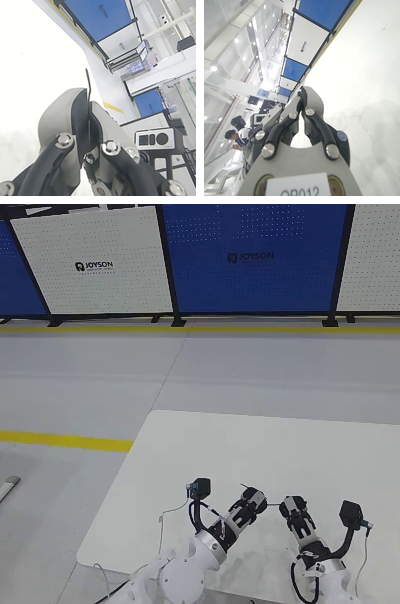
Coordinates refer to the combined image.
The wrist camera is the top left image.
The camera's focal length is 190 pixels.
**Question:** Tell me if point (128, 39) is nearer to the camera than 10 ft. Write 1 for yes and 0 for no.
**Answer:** 0

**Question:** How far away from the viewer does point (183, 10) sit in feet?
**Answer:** ~15.7 ft.

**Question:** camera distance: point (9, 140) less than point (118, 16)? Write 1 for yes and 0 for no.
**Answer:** 1

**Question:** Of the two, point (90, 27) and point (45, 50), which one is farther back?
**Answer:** Point (90, 27).

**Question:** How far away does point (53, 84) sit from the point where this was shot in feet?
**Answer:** ~1.4 ft.

